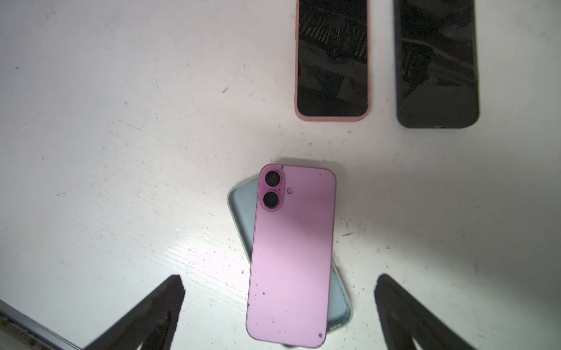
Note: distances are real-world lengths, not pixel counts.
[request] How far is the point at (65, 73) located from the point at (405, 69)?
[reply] 37.0 cm.
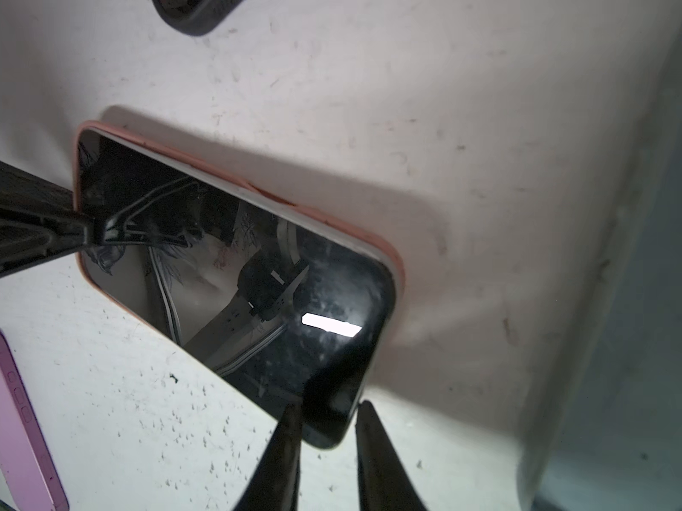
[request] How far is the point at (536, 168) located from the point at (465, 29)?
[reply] 3.9 cm.
